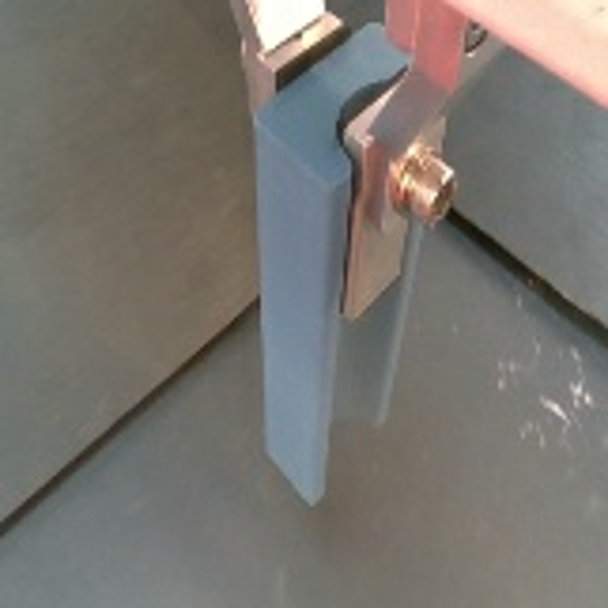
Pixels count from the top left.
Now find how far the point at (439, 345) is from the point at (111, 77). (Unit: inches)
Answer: About 7.0 inches.
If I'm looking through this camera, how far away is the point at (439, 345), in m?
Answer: About 0.292 metres.
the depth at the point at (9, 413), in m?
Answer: About 0.238 metres.
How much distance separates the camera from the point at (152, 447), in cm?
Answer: About 26.3 centimetres.
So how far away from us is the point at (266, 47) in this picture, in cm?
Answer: About 13.5 centimetres.
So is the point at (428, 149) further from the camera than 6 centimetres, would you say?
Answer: Yes.
